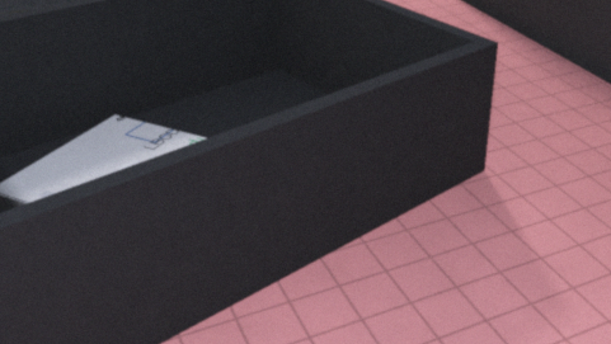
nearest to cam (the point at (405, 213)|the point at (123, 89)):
the point at (405, 213)
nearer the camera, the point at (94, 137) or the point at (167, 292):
the point at (167, 292)
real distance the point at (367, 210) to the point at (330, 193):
4.6 cm
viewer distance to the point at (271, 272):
50.0 cm
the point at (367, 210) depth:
53.8 cm
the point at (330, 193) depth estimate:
50.5 cm
